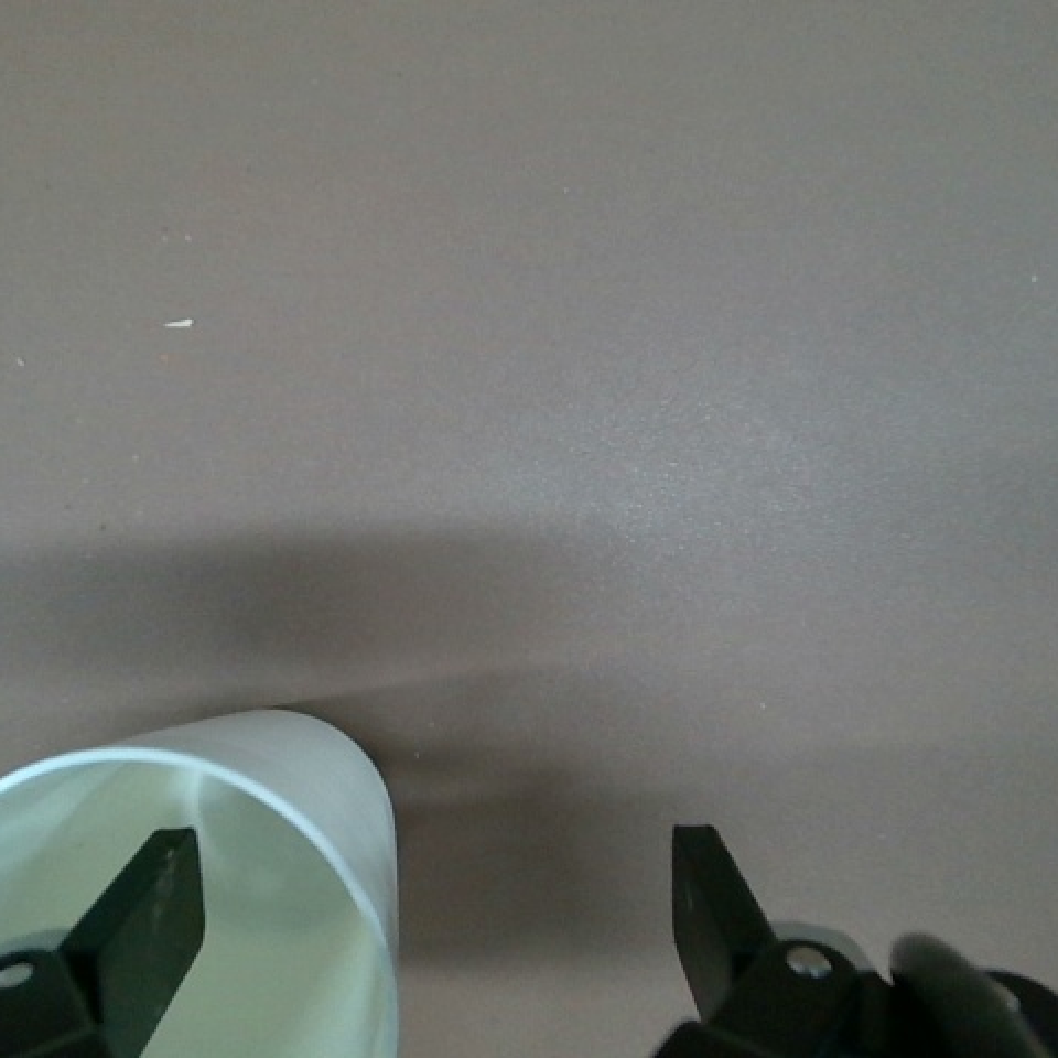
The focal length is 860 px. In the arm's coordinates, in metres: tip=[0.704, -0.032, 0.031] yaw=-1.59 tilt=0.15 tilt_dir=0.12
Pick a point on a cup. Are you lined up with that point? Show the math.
Cup: pixel (292, 979)
Going straight down, the gripper lands at: (433, 842)
Error right in the image ≈ -0.036 m
Error up in the image ≈ -0.043 m
Image right, in the arm's axes = (cos(yaw), sin(yaw)) = (cos(-1.59), sin(-1.59)) = (-0.019, -1.000)
Image up, in the arm's axes = (-sin(yaw), cos(yaw)) = (1.000, -0.019)
Move = error right × image right + error up × image up = -0.036 × (-0.019, -1.000) + (-0.043) × (1.000, -0.019) = (-0.042, 0.037) m
Target = tip + move = (0.704, -0.032) + (-0.042, 0.037) = (0.662, 0.005) m
Length of the move = √((-0.042)² + 0.037²) = 0.056 m
Lined up (within 0.02 m)? 0.056 ≥ 0.02, so no
